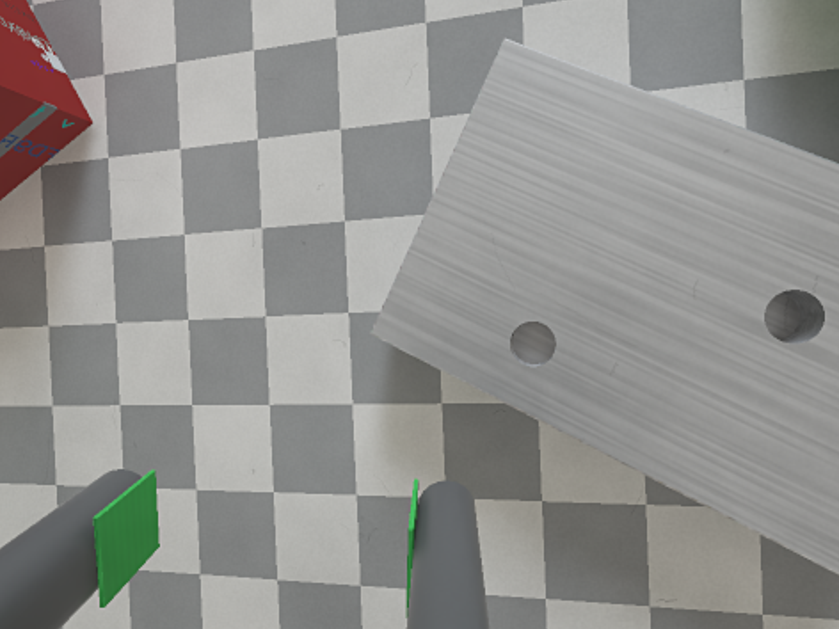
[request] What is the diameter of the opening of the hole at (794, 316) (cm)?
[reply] 1.1
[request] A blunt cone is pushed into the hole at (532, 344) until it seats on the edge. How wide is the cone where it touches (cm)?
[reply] 1.0
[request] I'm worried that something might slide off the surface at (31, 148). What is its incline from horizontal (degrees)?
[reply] 90
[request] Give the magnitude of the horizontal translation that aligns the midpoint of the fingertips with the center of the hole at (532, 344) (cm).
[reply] 5.6
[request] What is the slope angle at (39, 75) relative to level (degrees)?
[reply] 90
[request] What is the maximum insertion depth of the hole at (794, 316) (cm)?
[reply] 1.1
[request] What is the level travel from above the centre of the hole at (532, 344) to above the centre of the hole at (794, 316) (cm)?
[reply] 5.0
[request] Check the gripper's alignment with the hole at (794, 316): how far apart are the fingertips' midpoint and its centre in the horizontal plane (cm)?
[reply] 10.3
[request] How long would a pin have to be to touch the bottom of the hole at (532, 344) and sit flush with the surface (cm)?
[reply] 0.6
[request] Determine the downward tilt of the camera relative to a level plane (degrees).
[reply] 75
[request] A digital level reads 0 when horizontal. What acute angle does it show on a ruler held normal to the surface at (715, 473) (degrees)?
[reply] 90
